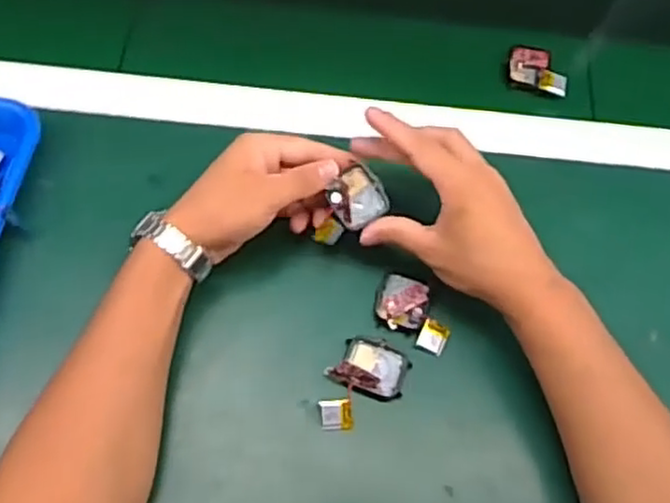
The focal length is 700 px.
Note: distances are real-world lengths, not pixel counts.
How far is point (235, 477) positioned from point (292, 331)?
4.14 inches

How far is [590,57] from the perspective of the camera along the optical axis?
997mm

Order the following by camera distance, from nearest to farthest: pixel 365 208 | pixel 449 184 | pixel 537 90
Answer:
pixel 449 184 < pixel 365 208 < pixel 537 90

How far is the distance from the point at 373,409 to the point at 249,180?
0.579ft

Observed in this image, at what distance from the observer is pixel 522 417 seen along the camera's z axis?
1.565 feet

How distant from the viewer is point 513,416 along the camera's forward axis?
1.567 ft

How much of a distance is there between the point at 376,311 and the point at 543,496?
0.165 metres

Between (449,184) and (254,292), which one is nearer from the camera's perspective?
(449,184)

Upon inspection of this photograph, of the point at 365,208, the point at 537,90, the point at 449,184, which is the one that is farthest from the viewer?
the point at 537,90

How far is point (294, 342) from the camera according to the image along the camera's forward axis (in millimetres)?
495

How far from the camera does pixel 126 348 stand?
0.440 meters

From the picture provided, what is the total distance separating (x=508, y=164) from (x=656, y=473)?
0.264 m

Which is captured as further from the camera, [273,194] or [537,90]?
[537,90]

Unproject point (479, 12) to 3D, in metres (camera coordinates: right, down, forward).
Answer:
(0.268, -0.443, 1.299)

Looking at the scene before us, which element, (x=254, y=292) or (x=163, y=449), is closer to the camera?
(x=163, y=449)

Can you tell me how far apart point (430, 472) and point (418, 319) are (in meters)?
0.105

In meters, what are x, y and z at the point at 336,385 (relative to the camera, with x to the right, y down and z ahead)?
(0.001, 0.093, 0.484)

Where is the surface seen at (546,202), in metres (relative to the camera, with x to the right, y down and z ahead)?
(0.178, -0.041, 0.591)

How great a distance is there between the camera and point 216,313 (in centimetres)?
49.8

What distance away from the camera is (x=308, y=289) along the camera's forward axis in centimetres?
51.2

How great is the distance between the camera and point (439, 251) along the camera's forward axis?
0.458m

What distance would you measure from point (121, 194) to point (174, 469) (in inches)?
8.69

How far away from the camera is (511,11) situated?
1268 millimetres
